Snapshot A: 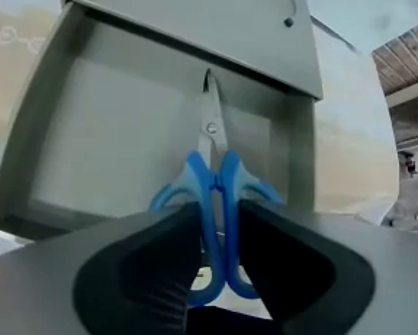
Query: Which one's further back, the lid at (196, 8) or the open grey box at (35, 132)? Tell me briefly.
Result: The lid is further away.
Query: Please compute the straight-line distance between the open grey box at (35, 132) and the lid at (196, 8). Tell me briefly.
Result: That's roughly 158 mm.
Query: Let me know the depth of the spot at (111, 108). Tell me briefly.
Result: Roughly 158 mm.
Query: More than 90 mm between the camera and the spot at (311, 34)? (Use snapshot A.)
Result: yes
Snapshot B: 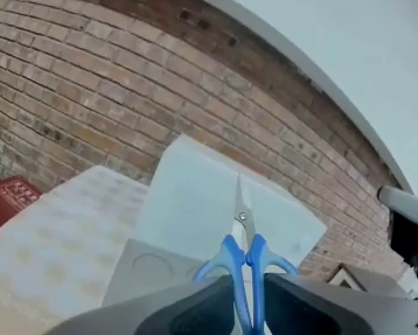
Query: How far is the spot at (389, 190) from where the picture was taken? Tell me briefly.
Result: I'd say 158 mm.
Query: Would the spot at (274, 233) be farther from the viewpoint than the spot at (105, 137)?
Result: no
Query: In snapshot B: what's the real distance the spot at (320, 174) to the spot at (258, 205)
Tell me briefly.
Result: Just about 567 mm.
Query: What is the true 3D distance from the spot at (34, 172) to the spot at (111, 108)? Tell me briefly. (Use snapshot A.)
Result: Around 73 mm.
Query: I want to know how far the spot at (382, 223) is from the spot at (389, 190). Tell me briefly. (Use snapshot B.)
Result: Around 1341 mm.
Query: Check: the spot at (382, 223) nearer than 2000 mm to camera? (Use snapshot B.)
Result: yes
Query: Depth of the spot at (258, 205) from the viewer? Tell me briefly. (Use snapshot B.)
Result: About 374 mm.
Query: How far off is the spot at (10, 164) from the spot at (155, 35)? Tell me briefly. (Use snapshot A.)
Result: approx 157 mm
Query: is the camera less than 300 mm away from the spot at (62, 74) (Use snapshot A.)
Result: yes
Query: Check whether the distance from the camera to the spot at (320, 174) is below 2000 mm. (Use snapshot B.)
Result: yes
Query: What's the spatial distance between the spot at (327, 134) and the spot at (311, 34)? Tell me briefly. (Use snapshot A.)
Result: The distance is about 136 mm.
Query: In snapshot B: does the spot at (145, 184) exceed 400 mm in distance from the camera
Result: yes
